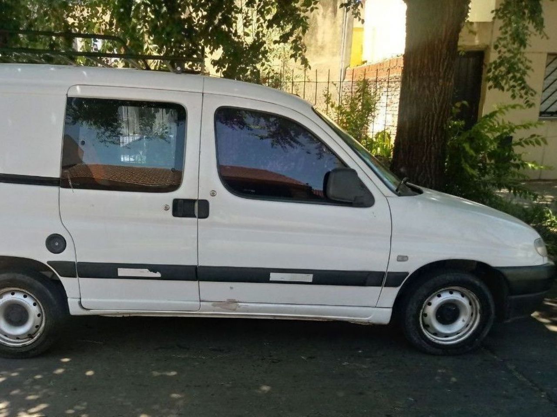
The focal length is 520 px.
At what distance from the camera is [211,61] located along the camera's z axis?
7.84 m

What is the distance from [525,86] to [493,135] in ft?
4.37

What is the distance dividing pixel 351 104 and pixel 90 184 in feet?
22.1

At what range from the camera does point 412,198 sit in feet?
13.3

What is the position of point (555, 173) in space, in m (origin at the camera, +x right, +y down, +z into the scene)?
(6.06, -0.76, 11.46)

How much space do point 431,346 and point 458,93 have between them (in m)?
8.05

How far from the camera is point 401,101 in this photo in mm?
6641

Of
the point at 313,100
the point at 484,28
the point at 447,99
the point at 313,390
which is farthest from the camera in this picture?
the point at 313,100

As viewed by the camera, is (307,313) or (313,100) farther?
(313,100)

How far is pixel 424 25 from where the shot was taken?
623 cm

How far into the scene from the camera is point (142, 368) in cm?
390

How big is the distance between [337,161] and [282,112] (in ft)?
1.78

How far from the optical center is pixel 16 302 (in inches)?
154

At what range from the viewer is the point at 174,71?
416cm

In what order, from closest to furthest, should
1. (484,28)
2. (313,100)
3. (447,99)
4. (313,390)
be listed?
(313,390)
(447,99)
(484,28)
(313,100)

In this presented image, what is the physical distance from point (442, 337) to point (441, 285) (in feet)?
1.52

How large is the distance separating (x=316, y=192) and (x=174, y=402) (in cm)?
175

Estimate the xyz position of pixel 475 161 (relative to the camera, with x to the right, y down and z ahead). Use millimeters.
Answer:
(2668, -631, 7113)

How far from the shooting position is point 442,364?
4090mm

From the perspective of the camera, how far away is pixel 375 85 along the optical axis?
10.9 m

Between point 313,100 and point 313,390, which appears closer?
point 313,390

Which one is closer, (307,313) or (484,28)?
(307,313)

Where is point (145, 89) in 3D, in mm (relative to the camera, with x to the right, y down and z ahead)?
(-963, -861, 3789)
